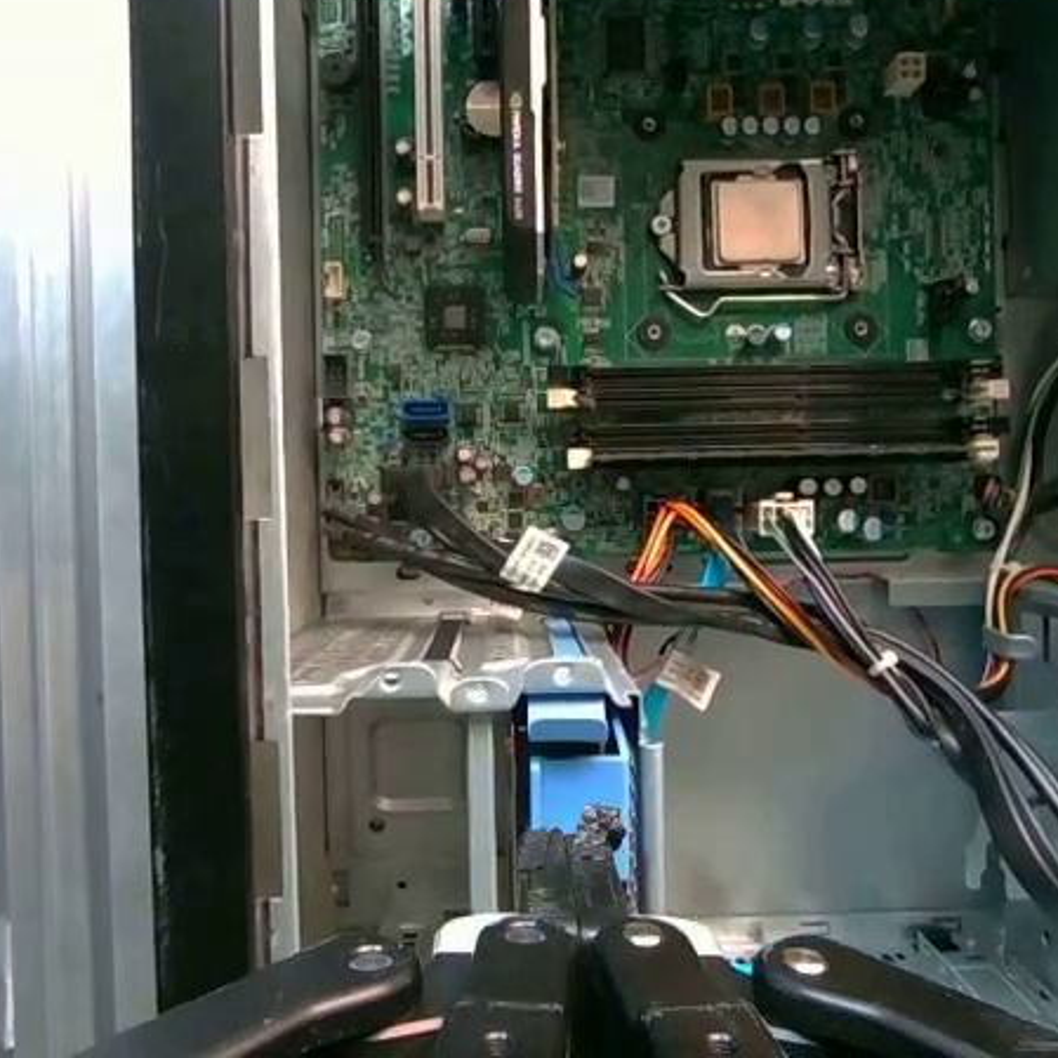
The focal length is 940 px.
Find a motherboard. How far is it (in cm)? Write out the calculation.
Location: (658, 180)
Edges: (321, 242), (995, 242)
Size in pixels = 995 − 321 = 674 px
True size ≈ 24.4 cm
Depth = focal length × true size / size in pixels = 940 × 24.4 / 674 = 34.0 cm
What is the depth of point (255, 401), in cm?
18.3
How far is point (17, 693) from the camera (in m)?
0.353
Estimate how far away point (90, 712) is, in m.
0.354
